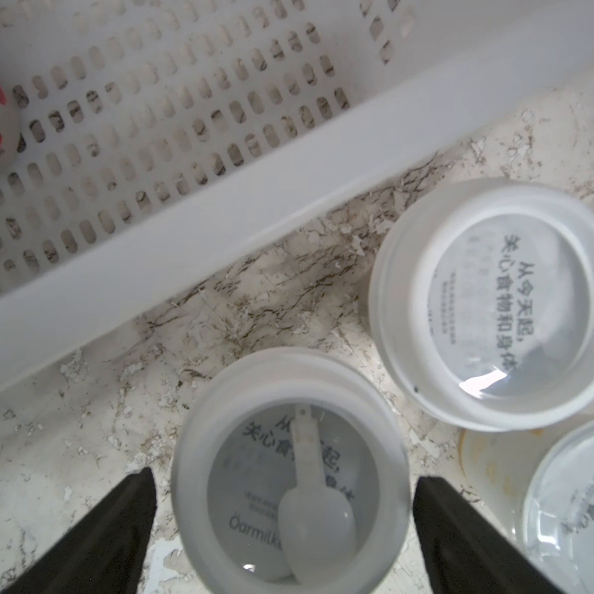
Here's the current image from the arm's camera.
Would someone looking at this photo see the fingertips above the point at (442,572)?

yes

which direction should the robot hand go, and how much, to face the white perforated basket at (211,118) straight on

left 35 mm and up 90 mm

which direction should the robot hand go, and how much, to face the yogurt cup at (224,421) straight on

left 16 mm and up 21 mm

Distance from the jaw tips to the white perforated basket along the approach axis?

roughly 118 mm

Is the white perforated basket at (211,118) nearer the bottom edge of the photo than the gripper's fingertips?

no

